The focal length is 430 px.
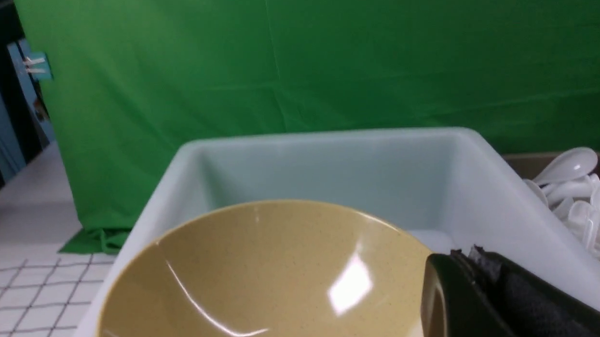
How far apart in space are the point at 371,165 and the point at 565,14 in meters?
0.311

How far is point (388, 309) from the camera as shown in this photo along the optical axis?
32.0cm

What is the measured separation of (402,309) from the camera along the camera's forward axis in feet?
1.019

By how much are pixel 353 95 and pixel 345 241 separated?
0.973ft

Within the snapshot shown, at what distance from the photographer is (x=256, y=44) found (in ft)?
1.869

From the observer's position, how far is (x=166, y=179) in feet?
1.694

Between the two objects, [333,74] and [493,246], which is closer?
[493,246]

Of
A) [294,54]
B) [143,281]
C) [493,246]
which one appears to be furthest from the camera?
[294,54]

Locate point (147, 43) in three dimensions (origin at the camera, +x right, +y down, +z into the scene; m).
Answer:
(-0.197, -0.162, 0.567)

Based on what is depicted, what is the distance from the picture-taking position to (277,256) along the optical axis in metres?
0.363

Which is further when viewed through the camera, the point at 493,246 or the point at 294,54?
the point at 294,54

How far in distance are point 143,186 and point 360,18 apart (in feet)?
1.252

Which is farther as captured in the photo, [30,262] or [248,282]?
[30,262]

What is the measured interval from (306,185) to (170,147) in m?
0.202

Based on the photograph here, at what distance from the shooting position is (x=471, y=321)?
0.280 ft

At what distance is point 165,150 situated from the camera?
624 millimetres

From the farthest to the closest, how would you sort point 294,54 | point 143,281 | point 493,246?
point 294,54
point 493,246
point 143,281

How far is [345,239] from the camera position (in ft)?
1.171

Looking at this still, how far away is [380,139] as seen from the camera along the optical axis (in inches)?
23.03

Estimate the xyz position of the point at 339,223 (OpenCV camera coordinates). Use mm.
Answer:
(33, 45, 360)

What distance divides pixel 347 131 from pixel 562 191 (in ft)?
1.029

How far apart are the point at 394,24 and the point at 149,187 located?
408 mm

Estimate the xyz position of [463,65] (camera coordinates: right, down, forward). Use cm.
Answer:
(21.9, -13.9, 58.9)
